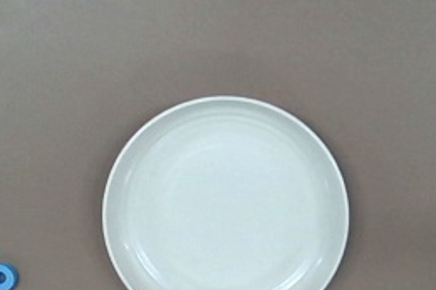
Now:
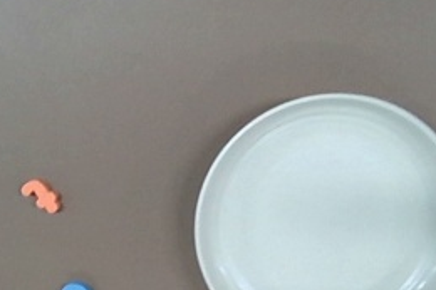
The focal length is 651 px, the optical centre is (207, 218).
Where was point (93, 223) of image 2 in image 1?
[16, 210]
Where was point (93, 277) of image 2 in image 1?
[16, 259]
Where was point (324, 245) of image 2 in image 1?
[222, 235]
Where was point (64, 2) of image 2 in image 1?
out of view
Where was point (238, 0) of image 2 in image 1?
[144, 13]
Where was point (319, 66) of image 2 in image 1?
[216, 73]
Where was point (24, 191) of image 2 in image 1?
out of view
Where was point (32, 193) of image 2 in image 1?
out of view
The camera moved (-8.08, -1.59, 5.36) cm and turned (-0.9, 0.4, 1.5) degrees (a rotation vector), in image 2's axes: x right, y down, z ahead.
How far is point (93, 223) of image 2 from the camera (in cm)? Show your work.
Same point in image 1: (16, 210)
Lens distortion: small
With the camera's turn undone = (16, 210) rotated by (0.9, -0.4, -1.5) degrees = (11, 205)
Shift in x = 11 - 93 = -82 px
Pixels from centre = 11 - 207 = -196 px
Depth = (focal length * move right - pixels from centre * move ahead) / shift = (651 * (-8.08) - (-196) * 5.36) / (-82) = (-5260.08 - (-1050.56)) / (-82) = -4209.52 / (-82) = 51.3 cm
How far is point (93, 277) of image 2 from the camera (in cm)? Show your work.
Same point in image 1: (16, 259)
Lens distortion: small
With the camera's turn undone = (16, 259) rotated by (0.9, -0.4, -1.5) degrees = (12, 254)
Shift in x = 12 - 93 = -81 px
Pixels from centre = 12 - 207 = -195 px
Depth = (focal length * move right - pixels from centre * move ahead) / shift = (651 * (-8.08) - (-195) * 5.36) / (-81) = (-5260.08 - (-1045.2)) / (-81) = -4214.88 / (-81) = 52.0 cm
